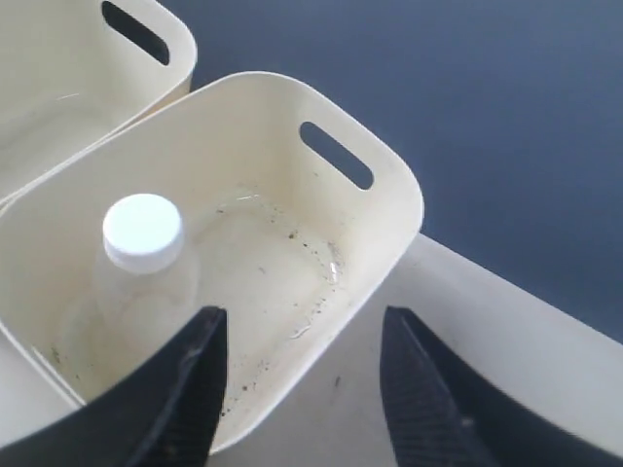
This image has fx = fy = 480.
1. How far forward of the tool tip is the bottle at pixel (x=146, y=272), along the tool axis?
0.132 m
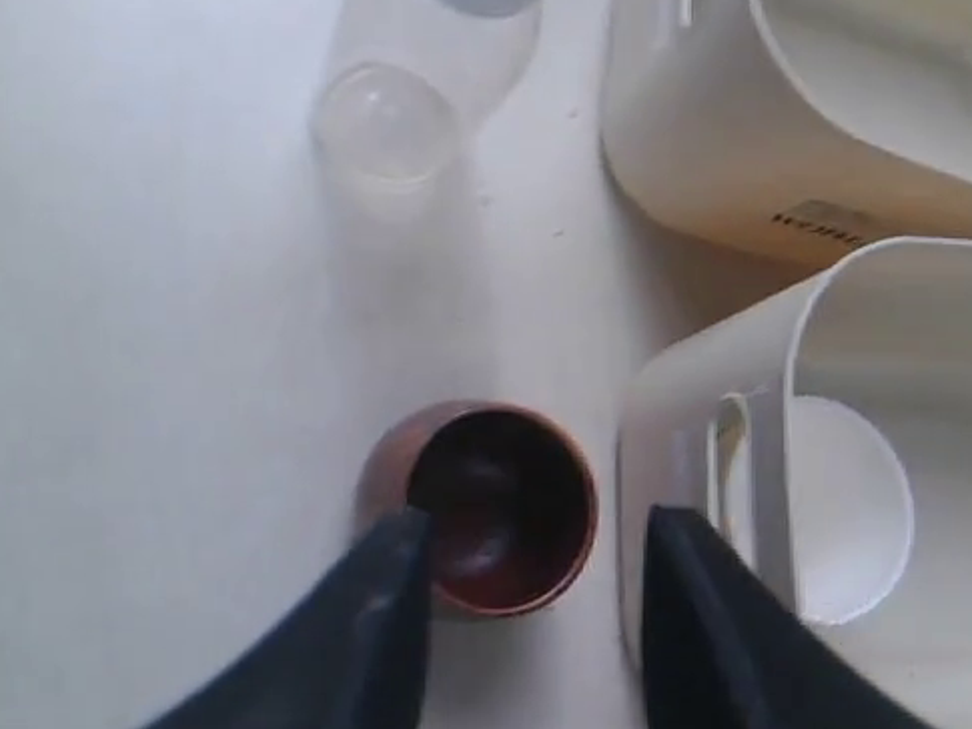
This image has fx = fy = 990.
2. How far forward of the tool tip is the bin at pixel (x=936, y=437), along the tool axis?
0.306 m
